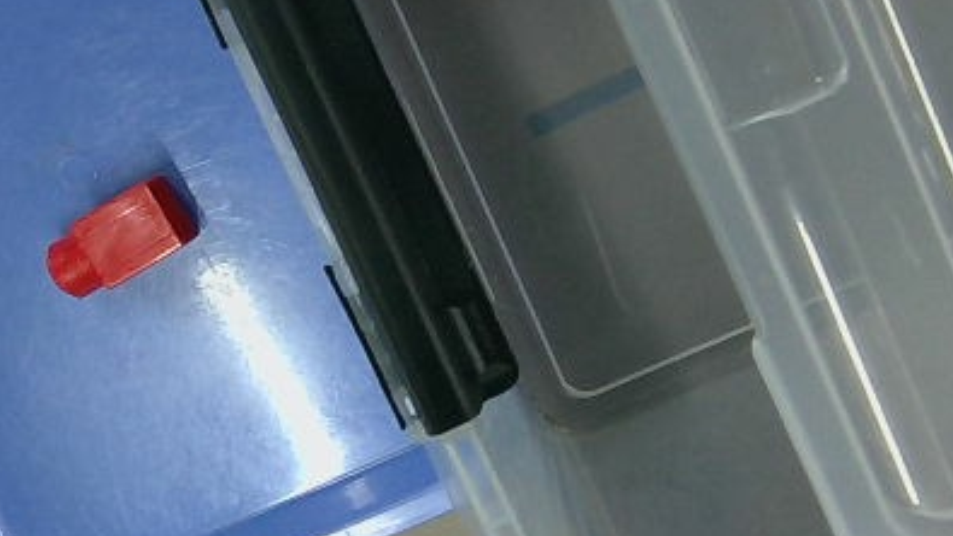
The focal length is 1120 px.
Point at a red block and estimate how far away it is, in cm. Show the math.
Position in the image: (145, 225)
Opposite edges: (53, 279), (181, 202)
Apparent size = sqrt((181 - 53)^2 + (279 - 202)^2) = 149 px
True size: about 6.2 cm
Depth = focal length * true size / apparent size = 1120 * 6.2 / 149 = 46.6 cm
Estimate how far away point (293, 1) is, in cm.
30.5
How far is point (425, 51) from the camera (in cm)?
47.0
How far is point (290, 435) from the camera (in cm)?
49.7
